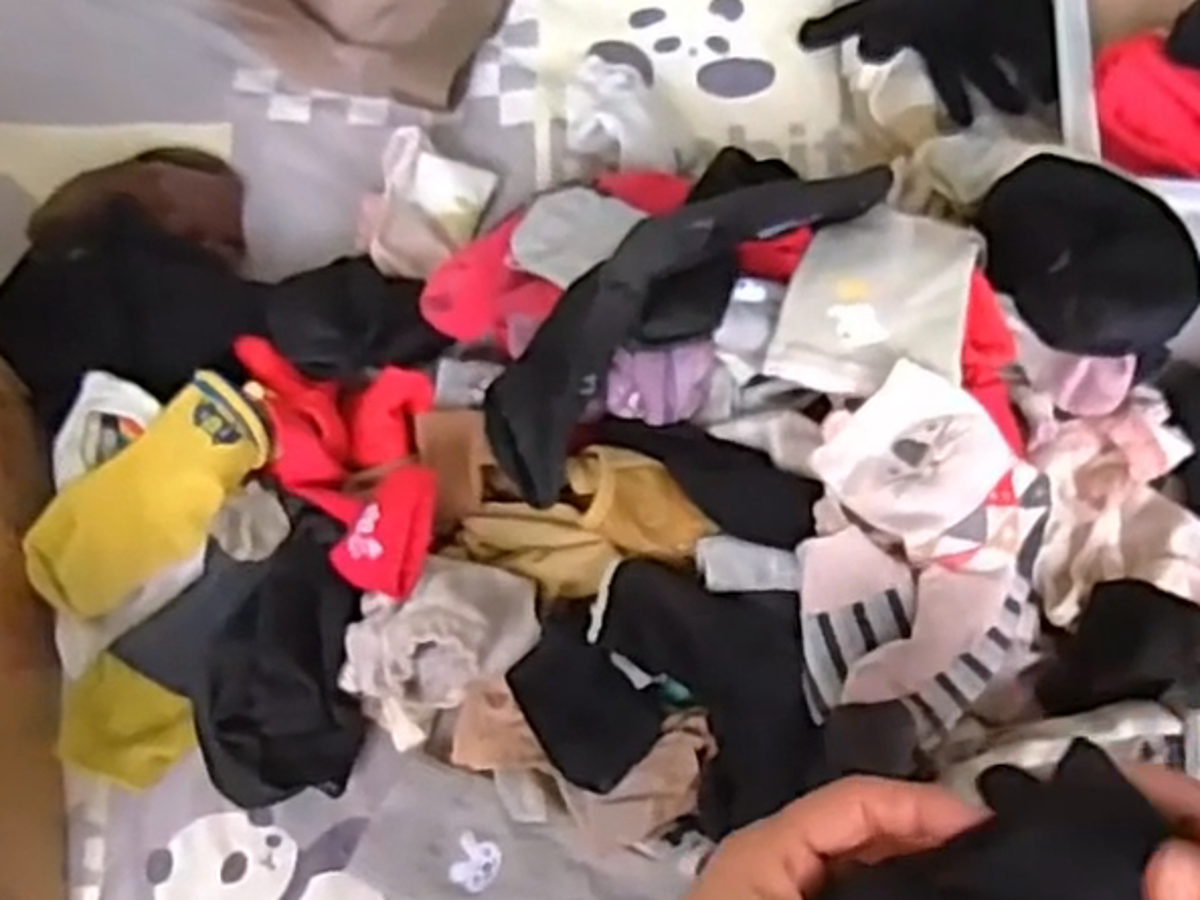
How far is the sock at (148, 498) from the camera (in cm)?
61.7
